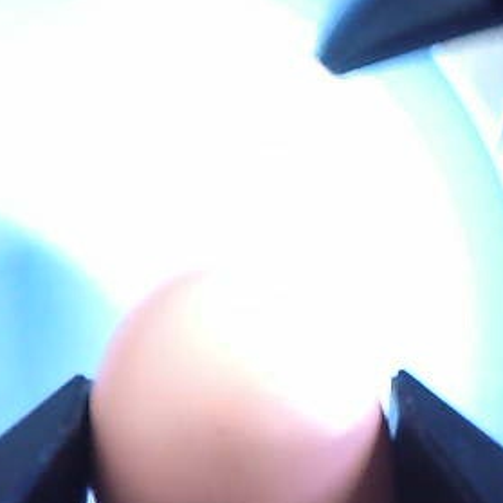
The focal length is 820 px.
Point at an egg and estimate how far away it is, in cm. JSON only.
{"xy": [244, 485], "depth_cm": 9.9}
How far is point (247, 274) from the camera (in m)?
0.12
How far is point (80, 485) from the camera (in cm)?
11.0
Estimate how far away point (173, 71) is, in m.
0.23
